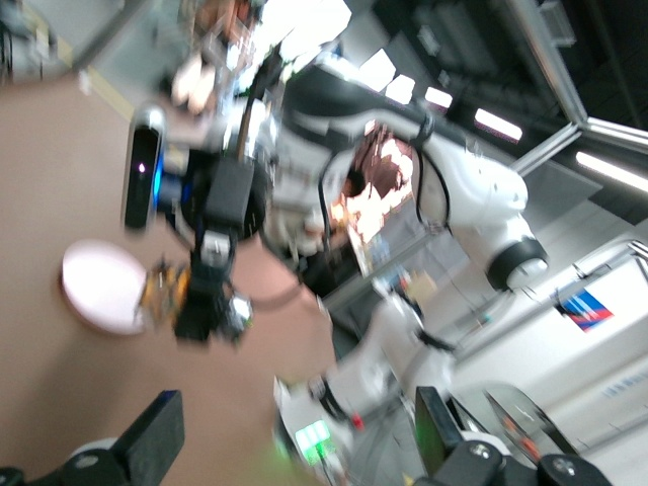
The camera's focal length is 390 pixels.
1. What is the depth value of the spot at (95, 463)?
approximately 0.102 meters
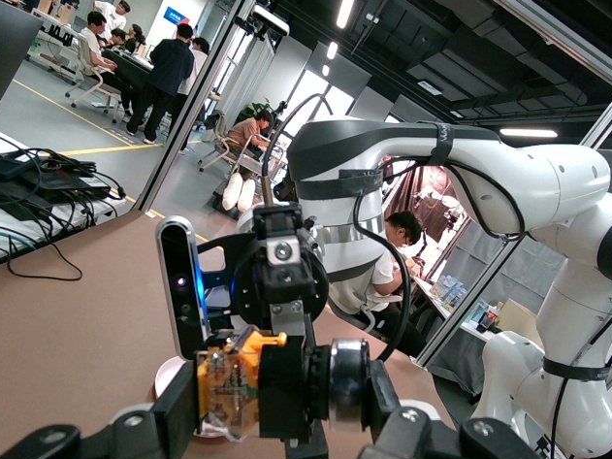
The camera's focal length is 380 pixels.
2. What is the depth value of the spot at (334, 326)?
approximately 1.370 meters
